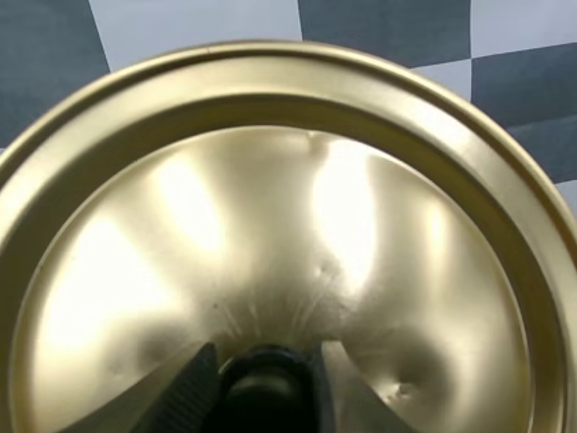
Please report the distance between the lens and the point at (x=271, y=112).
15.3 centimetres.

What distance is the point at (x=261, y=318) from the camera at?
Somewhere near 15.0 centimetres.

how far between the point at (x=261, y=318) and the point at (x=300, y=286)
Roughly 1.4 centimetres in a straight line.

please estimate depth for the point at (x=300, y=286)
15.1 centimetres or so.

